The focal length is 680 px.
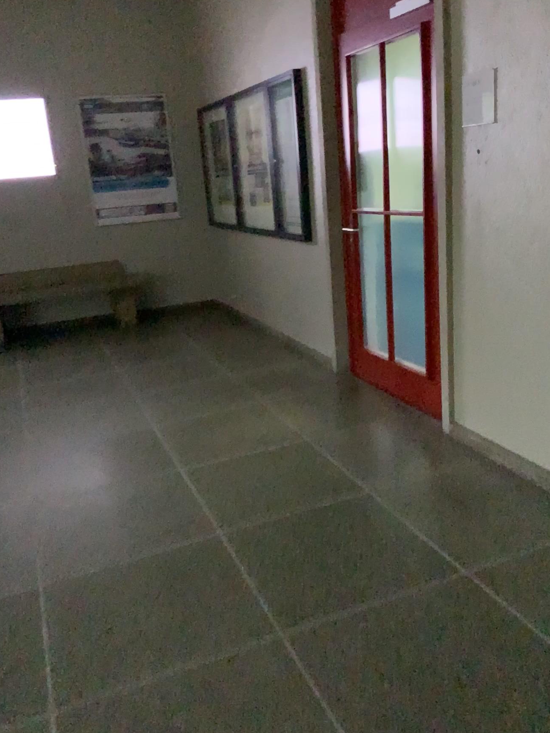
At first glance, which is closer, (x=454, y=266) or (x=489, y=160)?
(x=489, y=160)

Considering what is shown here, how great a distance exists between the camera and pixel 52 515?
9.89 ft

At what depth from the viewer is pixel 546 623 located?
6.74ft

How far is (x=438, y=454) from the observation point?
3255mm

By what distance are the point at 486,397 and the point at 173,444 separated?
64.7 inches

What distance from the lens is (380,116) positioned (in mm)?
3675

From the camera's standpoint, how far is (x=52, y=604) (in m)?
2.38

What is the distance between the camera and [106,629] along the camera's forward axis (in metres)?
2.22

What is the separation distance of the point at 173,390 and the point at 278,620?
2544 mm

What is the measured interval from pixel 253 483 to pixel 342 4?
2.77m

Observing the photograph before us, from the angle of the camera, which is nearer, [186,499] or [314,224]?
[186,499]

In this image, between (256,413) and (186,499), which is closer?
(186,499)

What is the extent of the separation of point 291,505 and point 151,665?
1.02 m

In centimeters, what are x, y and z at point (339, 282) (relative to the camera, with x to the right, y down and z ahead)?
(42, -55, 441)

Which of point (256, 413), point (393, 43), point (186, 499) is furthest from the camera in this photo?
point (256, 413)

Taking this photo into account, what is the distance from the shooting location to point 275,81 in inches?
186

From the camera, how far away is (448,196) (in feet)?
10.3

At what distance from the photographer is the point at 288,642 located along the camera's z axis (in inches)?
82.3

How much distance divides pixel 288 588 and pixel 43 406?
268cm

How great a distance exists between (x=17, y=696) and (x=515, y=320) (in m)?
2.29

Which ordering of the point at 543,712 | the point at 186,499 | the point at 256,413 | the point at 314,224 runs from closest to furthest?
the point at 543,712, the point at 186,499, the point at 256,413, the point at 314,224

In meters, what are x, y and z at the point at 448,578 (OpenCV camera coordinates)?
(0.59, 0.72, 2.33)

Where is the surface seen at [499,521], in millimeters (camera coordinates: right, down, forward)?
(871, 602, 2642)
